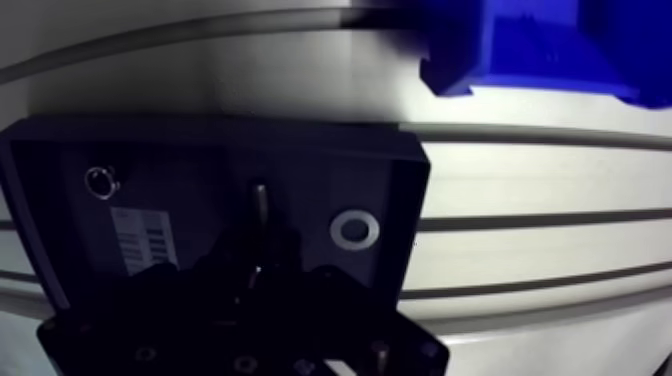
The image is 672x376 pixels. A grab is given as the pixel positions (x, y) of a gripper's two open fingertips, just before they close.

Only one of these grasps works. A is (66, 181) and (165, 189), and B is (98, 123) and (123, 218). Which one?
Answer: A

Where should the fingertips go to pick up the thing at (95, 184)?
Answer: [[84, 152], [136, 195]]

